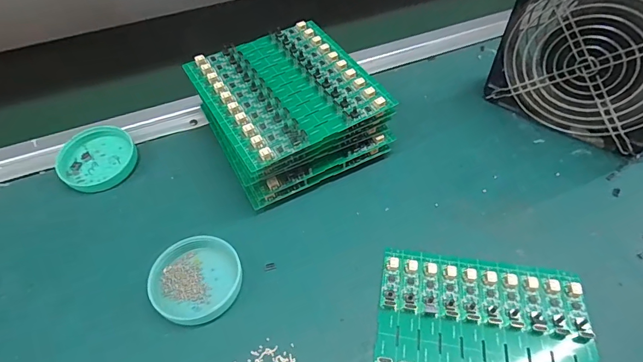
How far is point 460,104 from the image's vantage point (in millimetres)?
420

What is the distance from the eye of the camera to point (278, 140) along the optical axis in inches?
11.96

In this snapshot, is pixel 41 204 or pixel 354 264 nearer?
pixel 354 264

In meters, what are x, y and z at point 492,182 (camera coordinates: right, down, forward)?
(0.154, 0.002, 0.353)

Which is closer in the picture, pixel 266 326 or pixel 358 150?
pixel 266 326

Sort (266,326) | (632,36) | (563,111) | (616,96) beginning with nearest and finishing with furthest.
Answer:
1. (266,326)
2. (632,36)
3. (616,96)
4. (563,111)

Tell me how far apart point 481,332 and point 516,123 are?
0.226 metres

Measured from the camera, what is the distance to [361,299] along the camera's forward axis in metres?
0.287

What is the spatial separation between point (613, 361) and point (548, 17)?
0.869 ft

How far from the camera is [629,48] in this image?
308 millimetres

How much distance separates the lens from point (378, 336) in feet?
0.885

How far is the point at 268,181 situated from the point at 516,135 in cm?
25.1

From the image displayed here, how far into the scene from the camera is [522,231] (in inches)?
12.57

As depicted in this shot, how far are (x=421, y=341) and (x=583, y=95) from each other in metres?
0.262

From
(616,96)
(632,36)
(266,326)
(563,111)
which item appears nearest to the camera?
(266,326)

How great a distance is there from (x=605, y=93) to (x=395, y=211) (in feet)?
0.680

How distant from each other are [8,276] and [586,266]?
44.8cm

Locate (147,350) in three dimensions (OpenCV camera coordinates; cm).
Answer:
(-11.7, 11.4, 26.5)

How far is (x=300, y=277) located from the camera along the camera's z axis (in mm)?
300

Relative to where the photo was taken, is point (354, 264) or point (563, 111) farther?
point (563, 111)

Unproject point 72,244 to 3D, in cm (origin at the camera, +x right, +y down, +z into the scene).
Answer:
(-20.4, 5.2, 32.4)

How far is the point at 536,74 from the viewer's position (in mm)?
367

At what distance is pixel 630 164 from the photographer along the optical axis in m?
0.356
